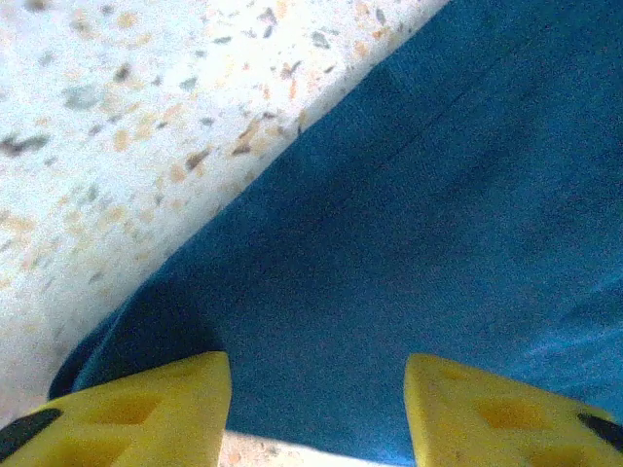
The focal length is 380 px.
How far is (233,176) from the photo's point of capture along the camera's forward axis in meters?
0.075

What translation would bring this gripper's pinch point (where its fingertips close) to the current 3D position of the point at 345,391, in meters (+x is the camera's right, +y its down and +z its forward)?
(0.010, 0.020, 0.035)

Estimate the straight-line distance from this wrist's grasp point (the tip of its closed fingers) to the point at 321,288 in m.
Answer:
0.021

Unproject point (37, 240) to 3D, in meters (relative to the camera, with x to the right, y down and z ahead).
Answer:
(-0.048, 0.001, 0.066)

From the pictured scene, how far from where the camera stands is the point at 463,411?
63mm

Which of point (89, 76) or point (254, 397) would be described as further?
point (254, 397)

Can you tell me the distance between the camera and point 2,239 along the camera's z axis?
0.208ft

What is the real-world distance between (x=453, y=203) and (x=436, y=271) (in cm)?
2.3

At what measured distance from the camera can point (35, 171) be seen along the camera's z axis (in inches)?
2.37

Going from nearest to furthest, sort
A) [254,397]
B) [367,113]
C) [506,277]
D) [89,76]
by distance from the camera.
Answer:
[89,76]
[367,113]
[254,397]
[506,277]

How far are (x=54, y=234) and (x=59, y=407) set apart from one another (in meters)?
0.030

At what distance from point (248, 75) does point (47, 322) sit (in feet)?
0.203

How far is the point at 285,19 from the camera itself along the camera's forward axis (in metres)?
0.064

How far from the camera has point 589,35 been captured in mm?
90

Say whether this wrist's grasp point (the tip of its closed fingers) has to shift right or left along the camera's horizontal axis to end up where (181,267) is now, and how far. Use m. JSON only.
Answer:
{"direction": "left", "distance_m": 0.028}

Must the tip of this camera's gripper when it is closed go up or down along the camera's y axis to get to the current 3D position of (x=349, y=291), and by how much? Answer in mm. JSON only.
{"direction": "up", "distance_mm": 18}

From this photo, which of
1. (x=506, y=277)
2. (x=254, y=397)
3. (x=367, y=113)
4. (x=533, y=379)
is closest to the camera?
(x=367, y=113)

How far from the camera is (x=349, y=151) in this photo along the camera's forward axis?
0.080 meters

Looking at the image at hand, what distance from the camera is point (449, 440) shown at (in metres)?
0.066

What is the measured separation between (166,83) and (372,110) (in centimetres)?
4.0

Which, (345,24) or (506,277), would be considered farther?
(506,277)

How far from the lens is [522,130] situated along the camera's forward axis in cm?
9.8

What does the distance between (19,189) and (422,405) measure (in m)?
0.085

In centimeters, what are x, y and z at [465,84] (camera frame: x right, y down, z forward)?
(3.5, -3.3, 8.4)

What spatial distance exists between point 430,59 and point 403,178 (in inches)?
1.03

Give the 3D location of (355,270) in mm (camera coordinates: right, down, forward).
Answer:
(12, 10, 100)
